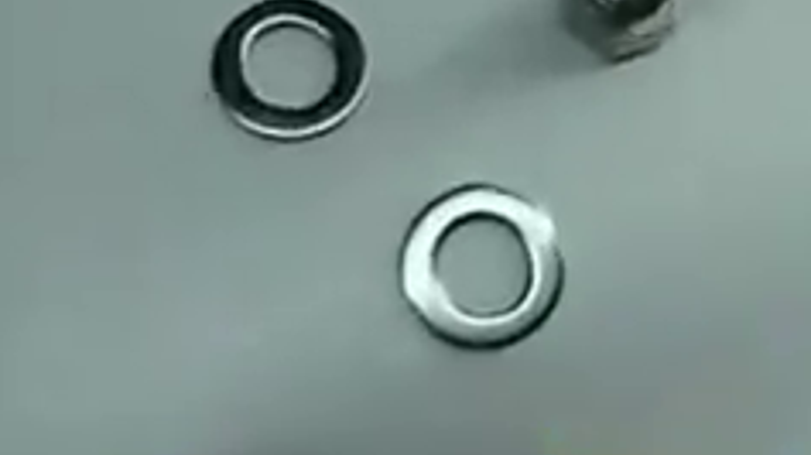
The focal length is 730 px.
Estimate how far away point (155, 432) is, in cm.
14.4
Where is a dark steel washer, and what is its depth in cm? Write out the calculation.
Pixel: (261, 114)
Opposite edges: (213, 68), (367, 68)
Size in pixels = 367 − 213 = 154 px
Actual size ≈ 3.6 cm
Depth = focal length × actual size ÷ size in pixels = 730 × 3.6 ÷ 154 = 17.1 cm
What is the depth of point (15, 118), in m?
0.162
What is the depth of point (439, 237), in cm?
16.0
